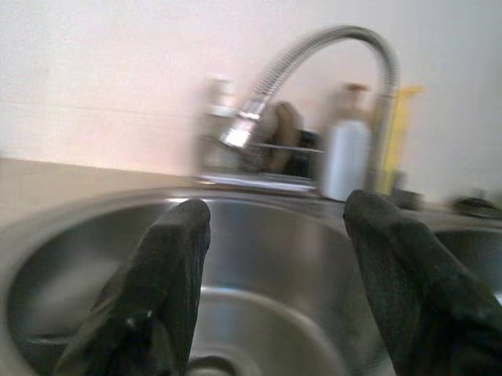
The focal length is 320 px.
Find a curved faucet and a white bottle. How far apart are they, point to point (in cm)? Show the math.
Curved faucet: pixel (243, 133), depth ≈ 32.1 cm
White bottle: pixel (347, 139), depth ≈ 50.9 cm
Gap in the image plane ≈ 16.5 cm
Depth gap = 50.9 - 32.1 = 18.8 cm
Straight-line distance = √(gap in the image plane² + depth gap²) = √(16.5² + 18.8²) = 25.0 cm
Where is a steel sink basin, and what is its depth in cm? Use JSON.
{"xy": [285, 309], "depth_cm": 49.8}
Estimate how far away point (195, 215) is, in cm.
8.5
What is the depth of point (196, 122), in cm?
58.1
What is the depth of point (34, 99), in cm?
59.1
